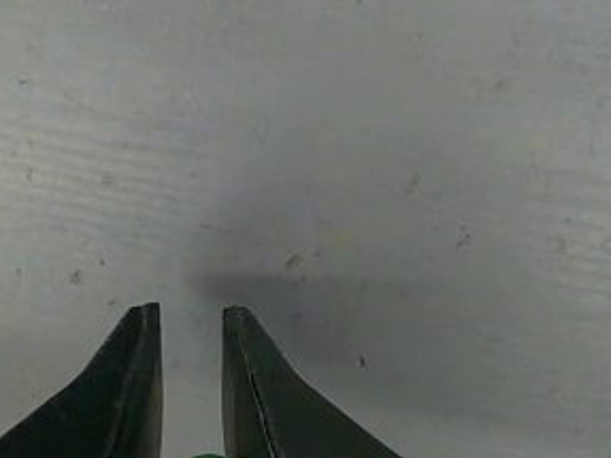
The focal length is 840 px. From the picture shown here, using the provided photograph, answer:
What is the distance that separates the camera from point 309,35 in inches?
5.75

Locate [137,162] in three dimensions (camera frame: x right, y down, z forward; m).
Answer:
(-0.032, -0.013, 0.157)

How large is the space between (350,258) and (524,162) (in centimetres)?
3.5

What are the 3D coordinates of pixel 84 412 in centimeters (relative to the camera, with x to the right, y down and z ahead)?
(-2.6, 2.2, 9.7)

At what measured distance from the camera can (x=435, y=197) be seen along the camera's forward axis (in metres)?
0.154

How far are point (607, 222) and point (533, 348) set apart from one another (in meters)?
0.027

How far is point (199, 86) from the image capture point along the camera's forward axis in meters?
0.151

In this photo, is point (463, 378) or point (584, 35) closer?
point (584, 35)

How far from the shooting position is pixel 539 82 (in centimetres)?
14.6

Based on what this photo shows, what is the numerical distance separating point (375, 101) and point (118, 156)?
0.162ft

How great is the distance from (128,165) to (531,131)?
73 millimetres

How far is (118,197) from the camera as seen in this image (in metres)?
0.160

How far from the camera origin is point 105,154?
0.157 meters

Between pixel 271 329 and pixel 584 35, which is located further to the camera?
pixel 271 329

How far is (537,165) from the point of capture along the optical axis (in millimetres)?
151

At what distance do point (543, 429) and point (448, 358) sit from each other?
2.3 cm

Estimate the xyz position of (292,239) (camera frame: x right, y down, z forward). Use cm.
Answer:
(-0.3, 0.2, 15.9)

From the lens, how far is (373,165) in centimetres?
15.3

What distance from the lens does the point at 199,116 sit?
0.153 metres
